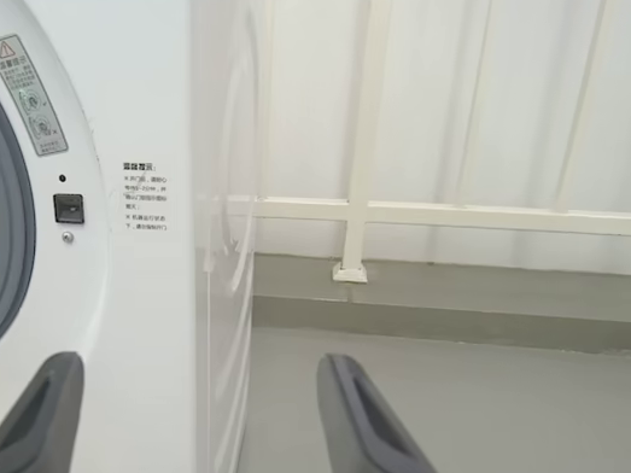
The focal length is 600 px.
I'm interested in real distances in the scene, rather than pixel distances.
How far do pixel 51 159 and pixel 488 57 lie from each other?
3.558 feet

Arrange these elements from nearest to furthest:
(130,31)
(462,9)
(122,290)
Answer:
(130,31)
(122,290)
(462,9)

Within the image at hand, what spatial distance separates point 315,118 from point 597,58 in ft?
1.719

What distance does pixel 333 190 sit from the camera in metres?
1.394

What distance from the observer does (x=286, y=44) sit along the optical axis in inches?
52.03

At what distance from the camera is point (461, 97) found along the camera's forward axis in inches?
53.54

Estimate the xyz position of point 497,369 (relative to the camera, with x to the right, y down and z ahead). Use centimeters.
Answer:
(33.5, 25.4, 119.0)

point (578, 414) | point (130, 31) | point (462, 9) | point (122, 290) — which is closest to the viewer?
point (130, 31)

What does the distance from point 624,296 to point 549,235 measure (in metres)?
0.198

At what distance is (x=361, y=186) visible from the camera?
133.4 centimetres

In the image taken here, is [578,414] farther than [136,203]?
Yes

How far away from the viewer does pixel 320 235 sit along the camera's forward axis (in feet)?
4.766

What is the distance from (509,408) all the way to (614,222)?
49.2cm

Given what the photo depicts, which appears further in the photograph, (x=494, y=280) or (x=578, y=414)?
(x=494, y=280)

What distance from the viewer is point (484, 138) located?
4.521 feet

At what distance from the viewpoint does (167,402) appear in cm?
43.7

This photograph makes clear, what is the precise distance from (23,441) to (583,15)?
142.0cm

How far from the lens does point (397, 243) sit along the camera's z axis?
148.1cm

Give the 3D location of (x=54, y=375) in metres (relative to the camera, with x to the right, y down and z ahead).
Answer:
(-0.043, 0.023, 0.091)

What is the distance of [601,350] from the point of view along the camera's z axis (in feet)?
4.196

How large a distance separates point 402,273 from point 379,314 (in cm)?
18.1

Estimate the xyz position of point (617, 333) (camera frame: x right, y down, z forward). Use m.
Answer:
(0.569, 0.193, 1.269)

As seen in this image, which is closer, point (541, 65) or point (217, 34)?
point (217, 34)
